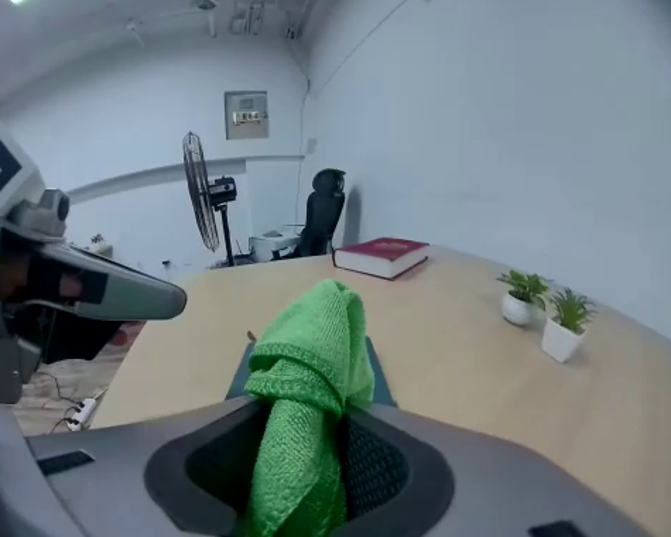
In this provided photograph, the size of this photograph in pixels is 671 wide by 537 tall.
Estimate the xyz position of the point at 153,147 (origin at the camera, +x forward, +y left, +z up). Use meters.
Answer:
(1.622, 1.805, 1.328)

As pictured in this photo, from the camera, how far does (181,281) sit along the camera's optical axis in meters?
0.471

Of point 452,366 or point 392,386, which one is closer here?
point 392,386

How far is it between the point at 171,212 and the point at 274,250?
1562 millimetres

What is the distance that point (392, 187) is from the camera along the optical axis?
4.120ft

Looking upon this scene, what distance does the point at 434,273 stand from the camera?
21.25 inches

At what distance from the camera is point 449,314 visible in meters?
0.335

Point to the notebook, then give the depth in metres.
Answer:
[239, 372], 0.181 metres

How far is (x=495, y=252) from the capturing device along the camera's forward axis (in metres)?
0.746

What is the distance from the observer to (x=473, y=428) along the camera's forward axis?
139 millimetres

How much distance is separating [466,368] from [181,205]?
2655mm

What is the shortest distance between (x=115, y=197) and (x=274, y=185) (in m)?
1.835

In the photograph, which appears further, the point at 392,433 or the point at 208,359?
the point at 208,359

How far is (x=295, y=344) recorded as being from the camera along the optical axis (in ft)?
0.257

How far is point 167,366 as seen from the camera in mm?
191

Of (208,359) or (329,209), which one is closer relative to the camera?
(208,359)

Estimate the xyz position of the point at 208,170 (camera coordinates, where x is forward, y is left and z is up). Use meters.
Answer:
(1.990, 1.322, 1.099)

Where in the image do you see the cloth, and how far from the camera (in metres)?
(303, 406), 0.065 metres

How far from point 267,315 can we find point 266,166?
7.499ft
